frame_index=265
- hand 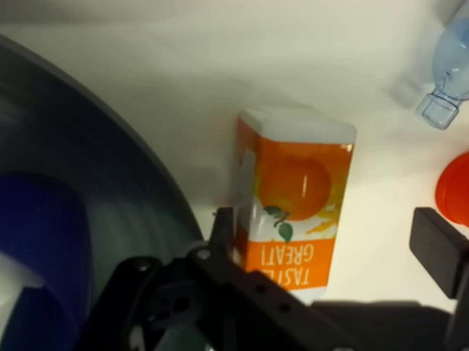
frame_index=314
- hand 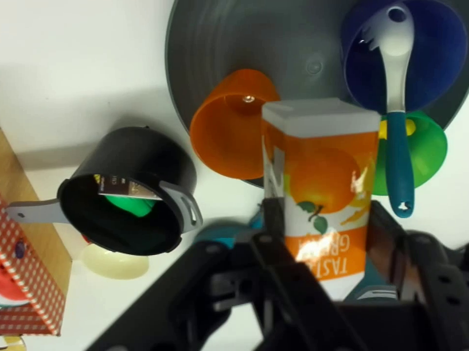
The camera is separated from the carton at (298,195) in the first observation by 14 cm.
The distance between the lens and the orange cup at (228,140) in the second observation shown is 33 cm.
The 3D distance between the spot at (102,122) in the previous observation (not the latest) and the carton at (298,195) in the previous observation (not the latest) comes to 8 cm.
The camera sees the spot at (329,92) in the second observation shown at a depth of 33 cm.
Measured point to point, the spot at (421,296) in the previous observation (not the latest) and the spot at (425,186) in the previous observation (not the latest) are 8 cm apart.
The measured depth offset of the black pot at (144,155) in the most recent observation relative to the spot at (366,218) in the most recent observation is 18 cm.
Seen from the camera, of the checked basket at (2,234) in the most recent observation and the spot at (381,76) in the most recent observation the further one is the checked basket at (2,234) in the most recent observation.
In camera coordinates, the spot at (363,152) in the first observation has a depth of 19 cm.
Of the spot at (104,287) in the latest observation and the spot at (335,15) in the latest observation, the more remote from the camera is the spot at (104,287) in the latest observation.
